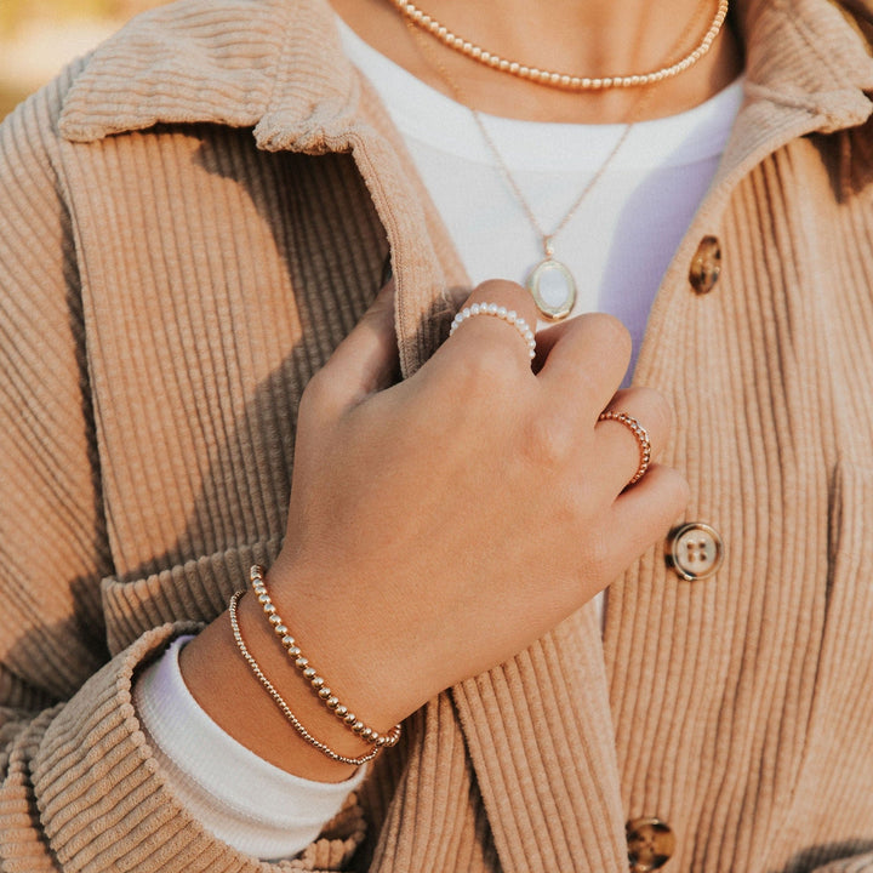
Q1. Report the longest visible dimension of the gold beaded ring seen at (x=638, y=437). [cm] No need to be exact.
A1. 2 centimeters

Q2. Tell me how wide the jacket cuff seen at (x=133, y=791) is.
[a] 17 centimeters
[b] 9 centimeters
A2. [b]

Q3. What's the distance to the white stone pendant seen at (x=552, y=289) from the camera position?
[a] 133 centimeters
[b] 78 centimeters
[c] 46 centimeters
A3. [c]

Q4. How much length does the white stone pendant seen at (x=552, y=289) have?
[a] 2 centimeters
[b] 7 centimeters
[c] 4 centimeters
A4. [a]

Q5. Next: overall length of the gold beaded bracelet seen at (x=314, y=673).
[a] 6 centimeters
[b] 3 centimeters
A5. [a]

